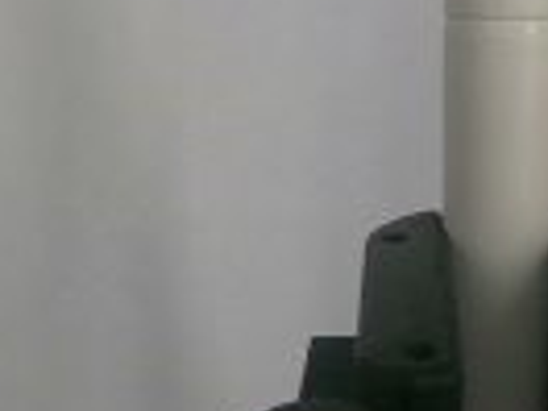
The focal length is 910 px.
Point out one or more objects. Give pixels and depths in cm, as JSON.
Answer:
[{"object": "white pen", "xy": [504, 213], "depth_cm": 8.3}]

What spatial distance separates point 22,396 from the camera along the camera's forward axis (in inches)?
6.93

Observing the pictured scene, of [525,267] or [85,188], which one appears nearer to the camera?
[525,267]

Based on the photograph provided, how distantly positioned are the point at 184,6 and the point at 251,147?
0.105 feet

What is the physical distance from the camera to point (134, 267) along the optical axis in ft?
0.60

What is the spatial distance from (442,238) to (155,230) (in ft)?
0.34

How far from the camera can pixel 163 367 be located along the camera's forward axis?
0.596 feet

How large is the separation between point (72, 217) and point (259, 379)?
4.9 centimetres

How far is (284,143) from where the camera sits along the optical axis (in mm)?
192

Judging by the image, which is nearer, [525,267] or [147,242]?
[525,267]

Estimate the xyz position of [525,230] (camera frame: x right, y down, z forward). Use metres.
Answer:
(0.024, 0.002, 0.083)

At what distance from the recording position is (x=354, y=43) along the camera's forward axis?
0.20 m

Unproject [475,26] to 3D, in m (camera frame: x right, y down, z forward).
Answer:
(0.018, -0.016, 0.080)

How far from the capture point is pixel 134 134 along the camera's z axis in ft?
0.61

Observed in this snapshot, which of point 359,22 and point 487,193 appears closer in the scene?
point 487,193

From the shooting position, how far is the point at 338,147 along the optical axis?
194mm

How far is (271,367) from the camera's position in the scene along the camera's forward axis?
186 mm
